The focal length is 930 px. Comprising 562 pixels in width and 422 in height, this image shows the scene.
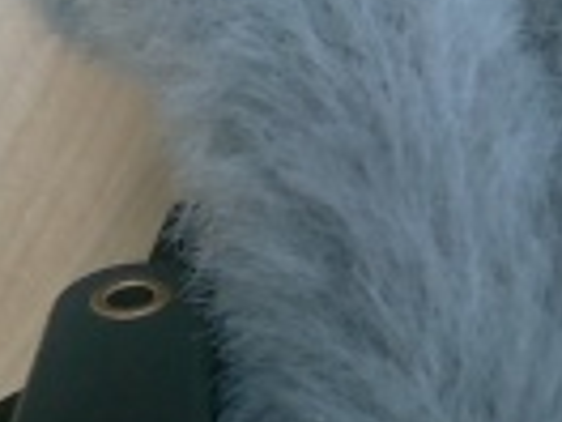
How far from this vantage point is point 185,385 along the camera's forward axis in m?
0.07

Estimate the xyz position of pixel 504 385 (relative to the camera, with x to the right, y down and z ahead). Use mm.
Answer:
(17, 13, 70)

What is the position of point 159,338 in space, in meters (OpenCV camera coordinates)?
(-0.009, 0.010, 0.075)

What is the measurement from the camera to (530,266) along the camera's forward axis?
0.07 metres

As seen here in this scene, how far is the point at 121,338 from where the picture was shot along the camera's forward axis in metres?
0.07

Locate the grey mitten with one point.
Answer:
(483,87)

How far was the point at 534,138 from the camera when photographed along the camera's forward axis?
7.3 cm

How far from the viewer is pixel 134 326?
0.252 ft

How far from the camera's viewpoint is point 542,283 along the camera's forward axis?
71mm

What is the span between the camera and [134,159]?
6.22 inches

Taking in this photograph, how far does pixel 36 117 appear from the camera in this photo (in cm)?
15.6

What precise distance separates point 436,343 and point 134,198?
9.4 cm
